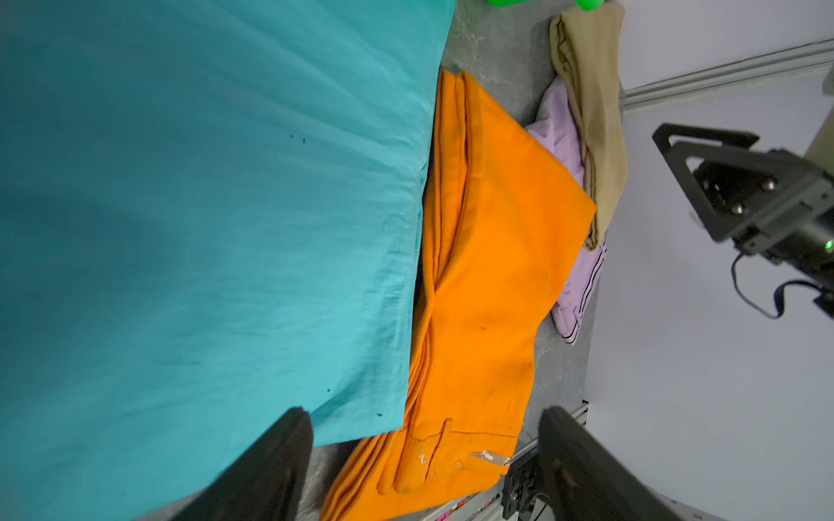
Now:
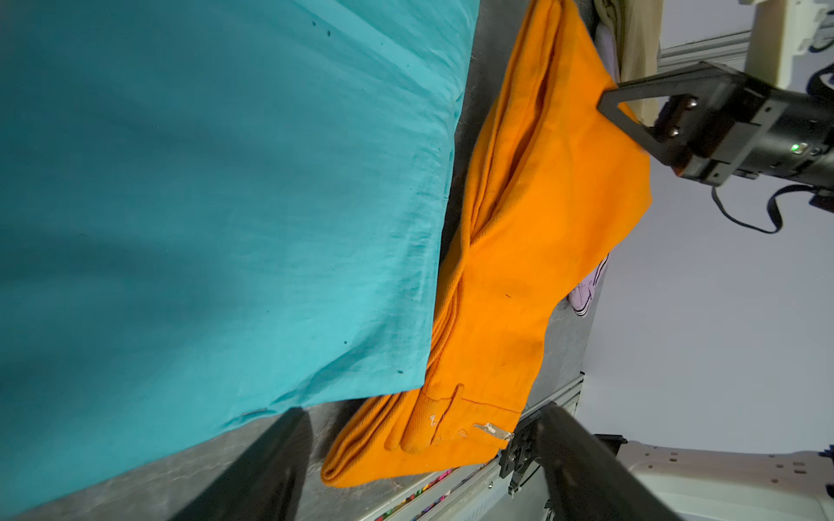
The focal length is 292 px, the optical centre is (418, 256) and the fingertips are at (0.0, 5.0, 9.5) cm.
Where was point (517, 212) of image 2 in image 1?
[472, 252]
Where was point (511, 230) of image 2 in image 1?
[472, 269]
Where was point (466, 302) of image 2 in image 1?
[438, 344]
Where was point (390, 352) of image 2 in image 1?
[370, 396]
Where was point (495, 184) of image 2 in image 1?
[449, 233]
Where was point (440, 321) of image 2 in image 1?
[415, 365]
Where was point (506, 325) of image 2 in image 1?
[488, 355]
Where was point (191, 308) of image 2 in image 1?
[188, 373]
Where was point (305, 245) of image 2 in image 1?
[288, 308]
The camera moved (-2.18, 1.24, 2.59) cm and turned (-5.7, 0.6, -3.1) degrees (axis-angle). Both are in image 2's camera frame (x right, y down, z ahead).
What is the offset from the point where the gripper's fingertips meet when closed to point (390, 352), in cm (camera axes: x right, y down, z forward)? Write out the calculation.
Same point in image 1: (370, 396)
Lens distortion: small
With the camera's turn undone = (370, 396) rotated by (5.7, -0.6, 3.1) degrees = (362, 359)
Disparity in x = 362 - 390 = -28 px
Pixels from centre = 362 - 418 = -56 px
Depth = (focal length * move right - pixels from centre * move ahead) / disparity = (292 * (-2.18) - (-56) * 2.59) / (-28) = (-636.56 - (-145.04)) / (-28) = -491.52 / (-28) = 17.6 cm
Right of the camera ~ -1.7 cm
Down from the camera ~ 5.4 cm
From the fingertips = (right, down, depth) - fingertips = (-1.7, 5.4, 17.6) - (0.0, 5.0, 9.5) = (-1.7, 0.4, 8.1) cm
Between the fingers? no
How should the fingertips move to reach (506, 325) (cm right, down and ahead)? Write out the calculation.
Same point in image 1: (488, 355)
Lens distortion: small
With the camera's turn undone = (488, 355) rotated by (5.7, -0.6, 3.1) degrees = (478, 327)
Disparity in x = 478 - 506 = -28 px
Pixels from centre = 478 - 418 = 60 px
Depth = (focal length * move right - pixels from centre * move ahead) / disparity = (292 * (-2.18) - 60 * 2.59) / (-28) = (-636.56 - 155.4) / (-28) = -791.96 / (-28) = 28.3 cm
Right of the camera ~ 8.6 cm
Down from the camera ~ 6.3 cm
From the fingertips = (right, down, depth) - fingertips = (8.6, 6.3, 28.3) - (0.0, 5.0, 9.5) = (8.6, 1.3, 18.8) cm
Between the fingers? no
